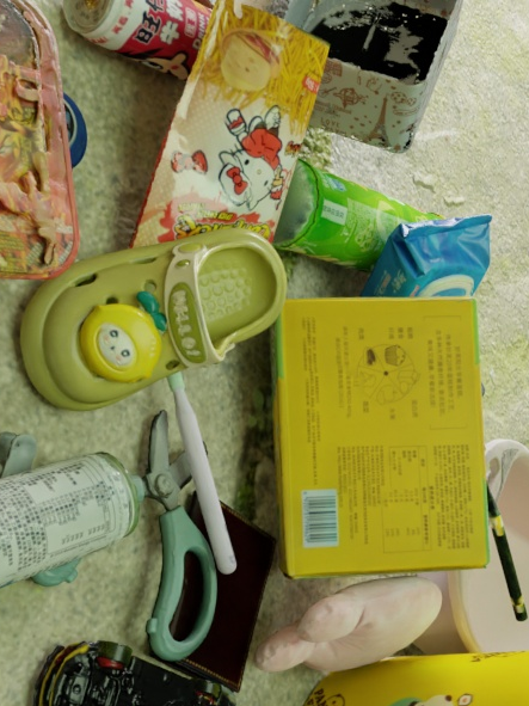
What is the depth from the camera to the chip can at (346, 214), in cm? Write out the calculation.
Edge pixels: (300, 159), (437, 217)
True span parallel to the image plane: about 12.4 cm
Span in the image = sqrt((437 - 300)^2 + (217 - 159)^2) = 149 px
Focal length: about 1100 px
Depth = focal length * true span / span in the image = 1100 * 12.4 / 149 = 91.5 cm
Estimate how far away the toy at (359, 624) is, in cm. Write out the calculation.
Edge pixels: (254, 660), (441, 597)
True span parallel to the image plane: about 15.0 cm
Span in the image = sqrt((441 - 254)^2 + (660 - 597)^2) = 197 px
Depth = focal length * true span / span in the image = 1100 * 15.0 / 197 = 83.8 cm
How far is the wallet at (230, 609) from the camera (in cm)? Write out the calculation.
Edge pixels: (231, 508), (190, 674)
True span parallel to the image plane: about 12.3 cm
Span in the image = sqrt((231 - 190)^2 + (674 - 508)^2) = 171 px
Depth = focal length * true span / span in the image = 1100 * 12.3 / 171 = 79.1 cm
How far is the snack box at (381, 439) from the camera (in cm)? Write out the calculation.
Edge pixels: (379, 298), (379, 575)
True span parallel to the image plane: about 21.3 cm
Span in the image = 575 - 298 = 277 px
Depth = focal length * true span / span in the image = 1100 * 21.3 / 277 = 84.6 cm
